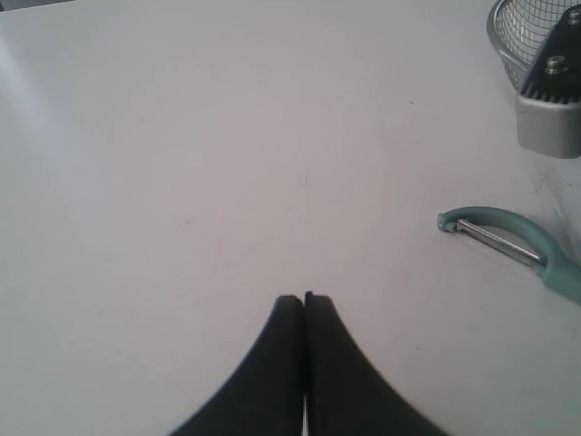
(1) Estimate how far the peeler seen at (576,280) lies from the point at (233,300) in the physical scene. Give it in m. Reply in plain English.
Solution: It comes to 0.176 meters.
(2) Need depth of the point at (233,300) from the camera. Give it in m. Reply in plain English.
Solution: I'd estimate 0.271 meters.
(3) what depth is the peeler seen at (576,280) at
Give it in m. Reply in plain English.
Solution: Close to 0.247 meters.
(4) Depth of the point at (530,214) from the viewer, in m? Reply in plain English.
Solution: Around 0.295 meters.
